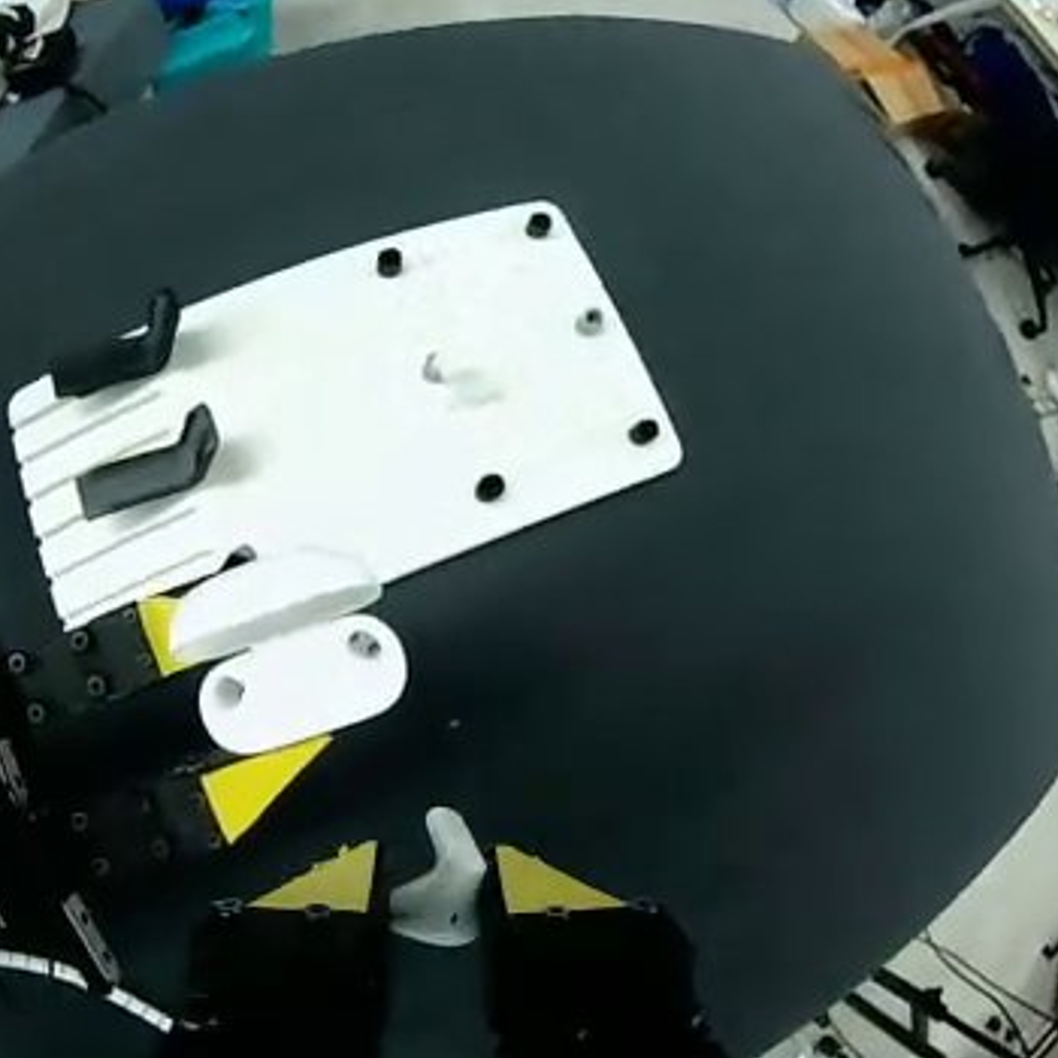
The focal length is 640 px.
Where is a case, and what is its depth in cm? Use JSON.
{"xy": [300, 690], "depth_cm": 14.2}
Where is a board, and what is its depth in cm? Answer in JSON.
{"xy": [427, 334], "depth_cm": 27.5}
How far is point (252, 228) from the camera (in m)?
0.277
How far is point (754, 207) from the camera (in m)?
0.309
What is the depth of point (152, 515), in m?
0.259
